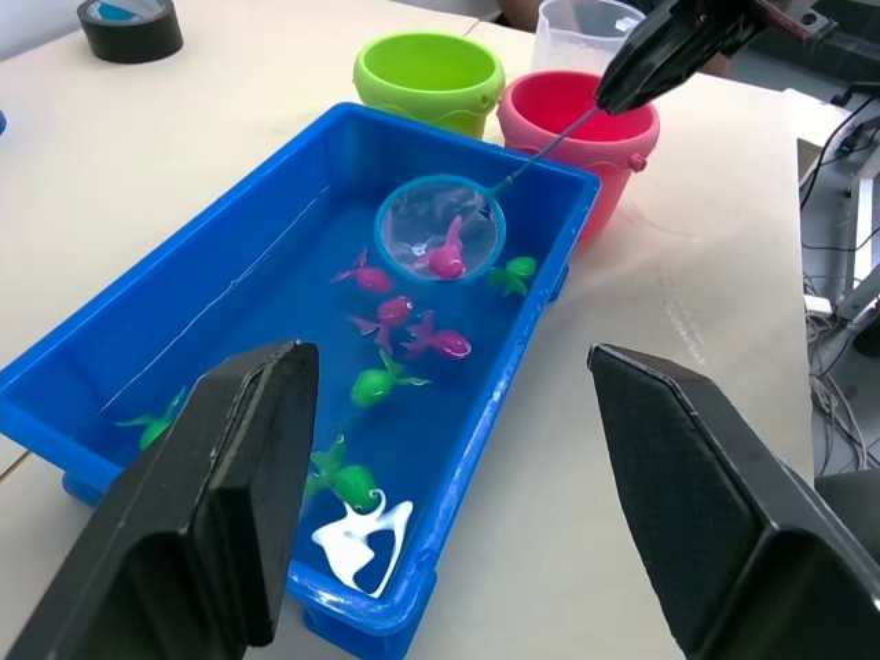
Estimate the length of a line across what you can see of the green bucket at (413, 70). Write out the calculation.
True size ≈ 11.7 cm
Edges: (359, 55), (499, 96)
Size in pixels = sqrt((499 - 359)^2 + (96 - 55)^2) = 146 px
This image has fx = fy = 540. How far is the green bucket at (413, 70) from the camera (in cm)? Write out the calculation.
Depth = focal length * true size / size in pixels = 540 * 11.7 / 146 = 43.3 cm
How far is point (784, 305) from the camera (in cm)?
41.0
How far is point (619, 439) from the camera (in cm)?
8.8
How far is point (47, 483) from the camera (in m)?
0.260
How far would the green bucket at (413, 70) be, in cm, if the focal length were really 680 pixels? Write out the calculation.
Depth = focal length * true size / size in pixels = 680 * 11.7 / 146 = 54.5 cm
